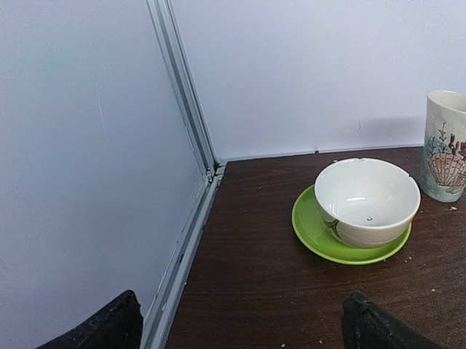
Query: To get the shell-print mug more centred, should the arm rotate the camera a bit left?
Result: no
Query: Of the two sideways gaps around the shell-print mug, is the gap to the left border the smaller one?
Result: no
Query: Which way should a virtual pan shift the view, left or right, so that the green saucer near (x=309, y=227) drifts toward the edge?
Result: left
